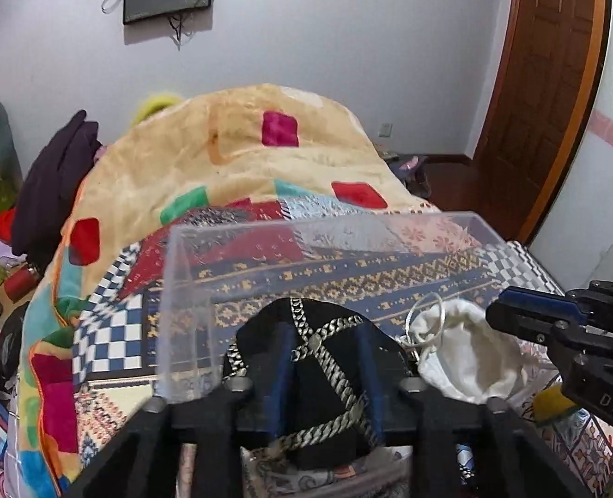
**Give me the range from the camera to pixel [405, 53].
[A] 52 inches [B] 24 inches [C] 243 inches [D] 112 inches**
A

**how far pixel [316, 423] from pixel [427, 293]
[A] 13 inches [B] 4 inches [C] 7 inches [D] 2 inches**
C

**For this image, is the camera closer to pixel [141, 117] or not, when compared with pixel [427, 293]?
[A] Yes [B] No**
B

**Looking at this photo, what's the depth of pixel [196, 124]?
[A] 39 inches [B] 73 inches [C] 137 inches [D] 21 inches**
D

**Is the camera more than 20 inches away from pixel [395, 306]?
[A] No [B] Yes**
A

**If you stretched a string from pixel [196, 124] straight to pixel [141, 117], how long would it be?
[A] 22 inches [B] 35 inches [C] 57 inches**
B

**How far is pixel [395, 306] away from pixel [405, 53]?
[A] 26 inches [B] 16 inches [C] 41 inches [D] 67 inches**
D

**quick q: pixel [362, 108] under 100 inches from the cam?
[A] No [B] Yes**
B

